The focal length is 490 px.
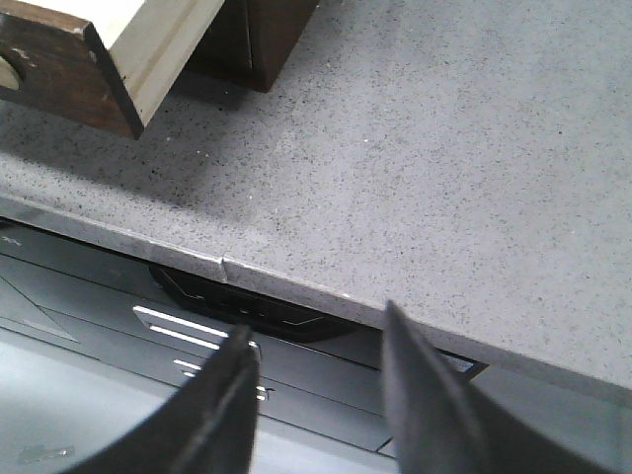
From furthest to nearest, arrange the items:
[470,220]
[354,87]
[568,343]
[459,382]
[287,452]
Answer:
[287,452] > [354,87] > [470,220] > [568,343] > [459,382]

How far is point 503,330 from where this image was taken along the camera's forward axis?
1.115ft

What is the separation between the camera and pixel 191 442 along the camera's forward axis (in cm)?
6.8

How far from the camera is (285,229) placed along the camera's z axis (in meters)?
0.375

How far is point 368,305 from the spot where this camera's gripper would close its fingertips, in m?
0.235

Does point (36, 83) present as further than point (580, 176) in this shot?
No

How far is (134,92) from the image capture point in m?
0.264

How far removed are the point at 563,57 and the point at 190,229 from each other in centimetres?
40.3

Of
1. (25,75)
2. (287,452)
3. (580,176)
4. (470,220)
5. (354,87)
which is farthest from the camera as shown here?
(287,452)

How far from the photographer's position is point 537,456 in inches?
2.45

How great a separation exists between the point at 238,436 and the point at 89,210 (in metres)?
0.328

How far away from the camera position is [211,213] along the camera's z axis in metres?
0.379

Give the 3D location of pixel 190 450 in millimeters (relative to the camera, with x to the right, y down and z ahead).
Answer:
(-17, 31, 67)

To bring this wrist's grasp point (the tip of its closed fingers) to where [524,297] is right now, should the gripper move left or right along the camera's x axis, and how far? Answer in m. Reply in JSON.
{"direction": "right", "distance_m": 0.150}

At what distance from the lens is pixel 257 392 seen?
0.113 metres

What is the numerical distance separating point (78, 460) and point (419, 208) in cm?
101.9

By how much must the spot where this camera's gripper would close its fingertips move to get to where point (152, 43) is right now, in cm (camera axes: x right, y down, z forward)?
(-9.0, -13.0, 14.8)

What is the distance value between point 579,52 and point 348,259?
1.119 feet

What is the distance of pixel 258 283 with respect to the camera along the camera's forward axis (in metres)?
0.372

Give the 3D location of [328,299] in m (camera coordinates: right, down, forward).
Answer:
(0.011, 0.054, 0.357)

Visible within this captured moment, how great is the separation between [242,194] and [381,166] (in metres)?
0.119

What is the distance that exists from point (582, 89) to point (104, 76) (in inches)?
16.97

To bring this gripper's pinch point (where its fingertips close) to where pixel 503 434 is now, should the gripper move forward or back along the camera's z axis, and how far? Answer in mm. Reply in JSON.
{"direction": "back", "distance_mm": 48}

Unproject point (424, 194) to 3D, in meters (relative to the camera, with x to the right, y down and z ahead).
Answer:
(0.091, -0.026, 0.398)

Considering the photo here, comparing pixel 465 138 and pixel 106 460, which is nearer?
pixel 106 460

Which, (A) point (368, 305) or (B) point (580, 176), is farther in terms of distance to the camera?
(B) point (580, 176)

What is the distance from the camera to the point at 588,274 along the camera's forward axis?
1.199 feet
